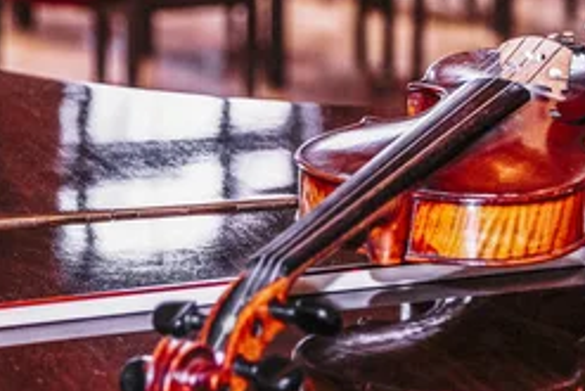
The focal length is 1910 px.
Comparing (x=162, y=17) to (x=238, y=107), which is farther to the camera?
(x=162, y=17)

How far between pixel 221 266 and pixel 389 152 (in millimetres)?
205

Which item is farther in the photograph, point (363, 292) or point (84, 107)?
point (84, 107)

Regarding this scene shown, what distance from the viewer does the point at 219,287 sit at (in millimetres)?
1116

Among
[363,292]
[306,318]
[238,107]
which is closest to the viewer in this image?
[306,318]

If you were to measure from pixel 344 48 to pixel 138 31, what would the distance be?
1444 millimetres

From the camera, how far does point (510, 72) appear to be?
1.27 metres

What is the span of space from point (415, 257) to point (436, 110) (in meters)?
0.11

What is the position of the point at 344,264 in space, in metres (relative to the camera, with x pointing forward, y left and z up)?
(1.19, -0.03, -0.04)

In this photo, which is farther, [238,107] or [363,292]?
[238,107]

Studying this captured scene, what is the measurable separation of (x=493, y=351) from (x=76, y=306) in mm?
250

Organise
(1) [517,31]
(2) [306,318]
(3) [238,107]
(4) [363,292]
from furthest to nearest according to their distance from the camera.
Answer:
(1) [517,31] > (3) [238,107] > (4) [363,292] > (2) [306,318]

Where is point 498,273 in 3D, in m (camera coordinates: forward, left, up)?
(1.17, -0.13, -0.05)

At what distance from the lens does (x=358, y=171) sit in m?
1.06

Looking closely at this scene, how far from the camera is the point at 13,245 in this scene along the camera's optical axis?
129 cm

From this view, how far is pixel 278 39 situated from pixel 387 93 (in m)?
0.34

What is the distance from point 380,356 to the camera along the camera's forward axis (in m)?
1.04

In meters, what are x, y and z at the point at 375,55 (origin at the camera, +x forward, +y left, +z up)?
(5.97, -0.26, 0.44)

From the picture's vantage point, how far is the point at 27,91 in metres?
1.84

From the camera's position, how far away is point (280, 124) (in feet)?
5.44

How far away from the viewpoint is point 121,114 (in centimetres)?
172

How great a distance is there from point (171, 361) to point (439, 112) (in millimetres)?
272

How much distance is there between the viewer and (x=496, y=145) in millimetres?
1106
